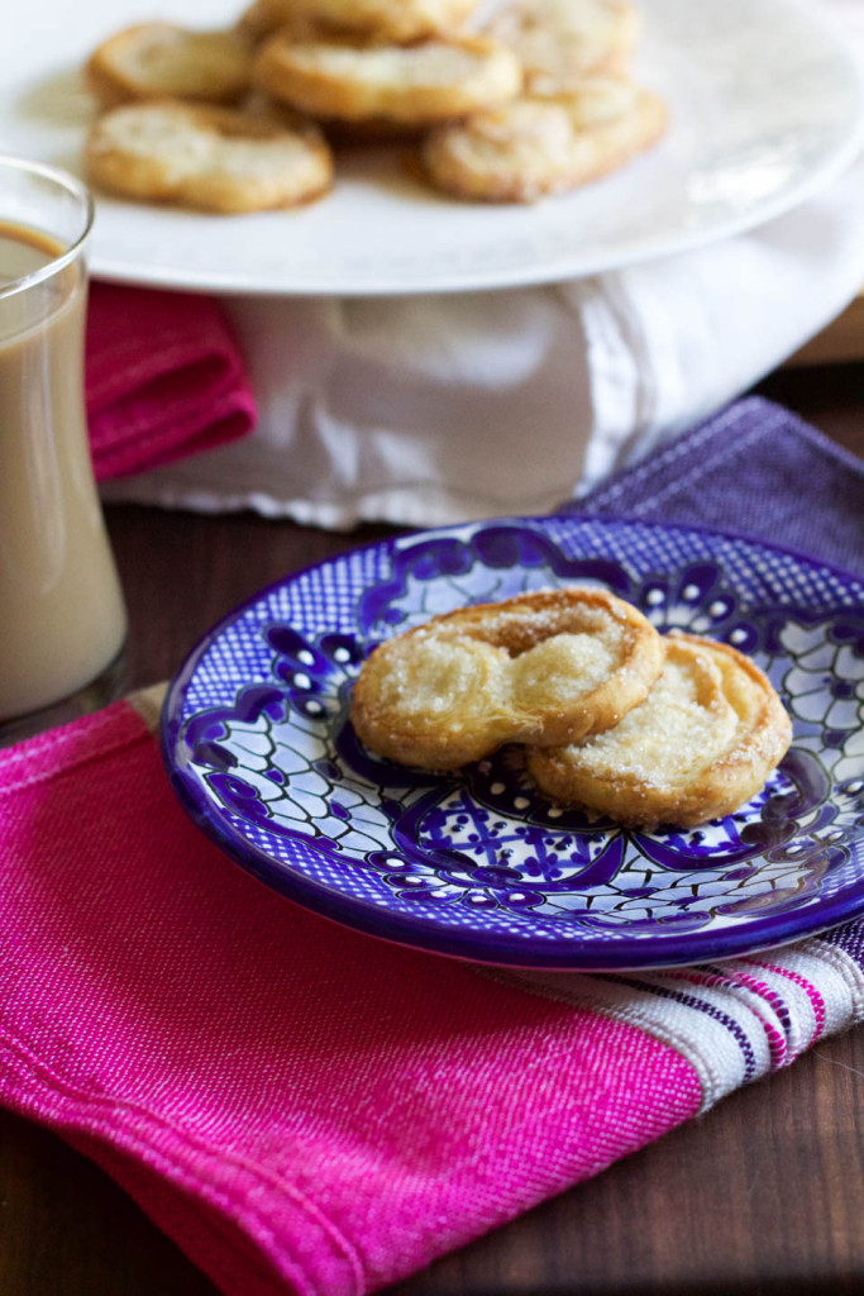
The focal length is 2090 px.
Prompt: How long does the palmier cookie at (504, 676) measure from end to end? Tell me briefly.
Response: Somewhere around 0.072 m.

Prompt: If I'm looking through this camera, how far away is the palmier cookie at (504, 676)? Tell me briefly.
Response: Roughly 0.473 m.

